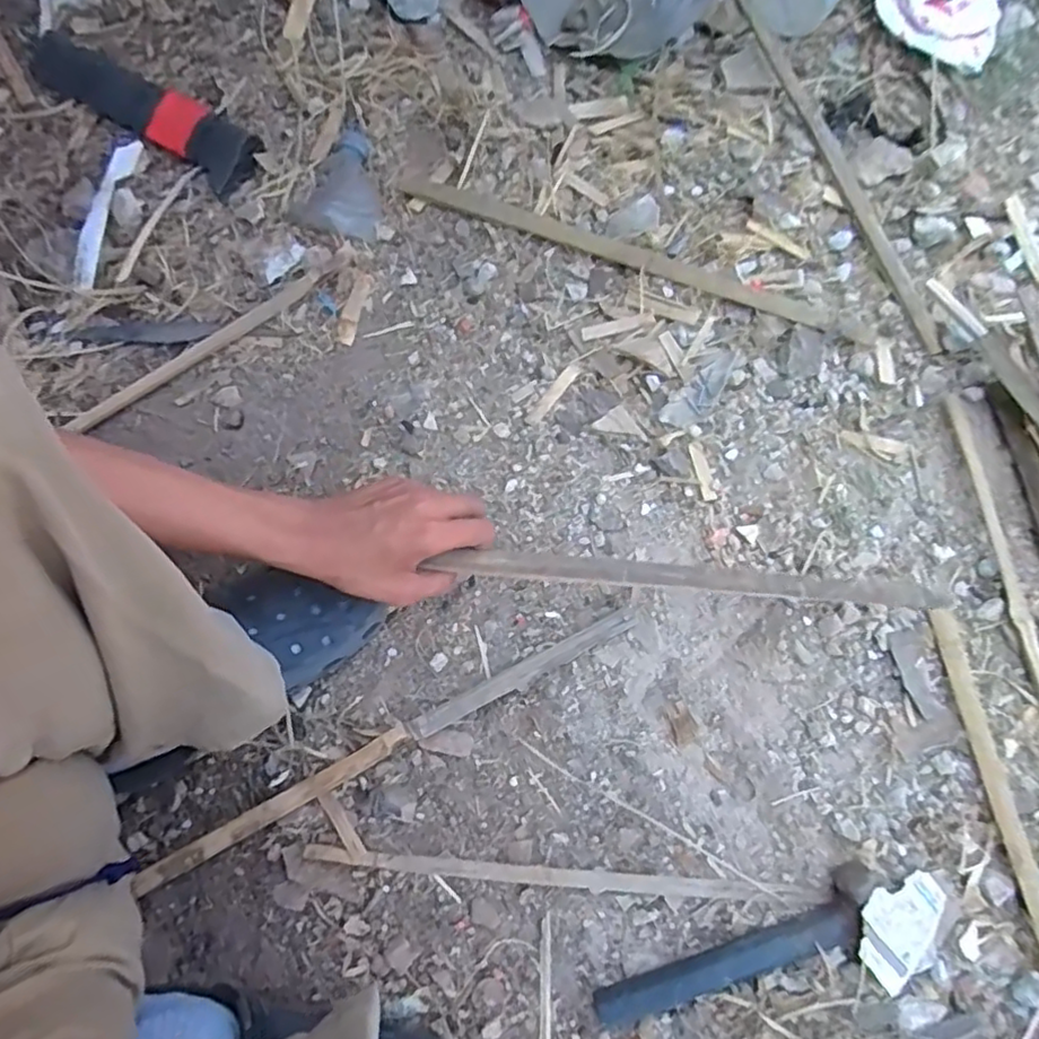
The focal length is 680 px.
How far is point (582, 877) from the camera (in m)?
0.540
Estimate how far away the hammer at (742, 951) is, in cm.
51.8
